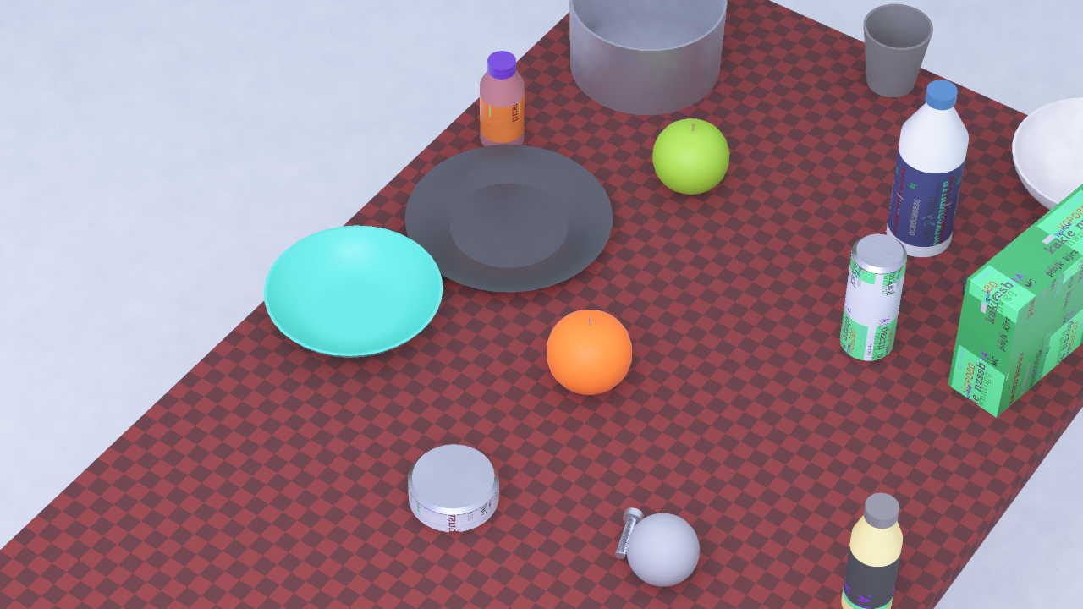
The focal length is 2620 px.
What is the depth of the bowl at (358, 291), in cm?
260.5
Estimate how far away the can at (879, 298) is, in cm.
252.1
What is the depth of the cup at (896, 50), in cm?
279.2
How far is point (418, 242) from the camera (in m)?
2.683
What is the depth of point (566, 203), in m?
2.736
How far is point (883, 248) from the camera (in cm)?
251.7
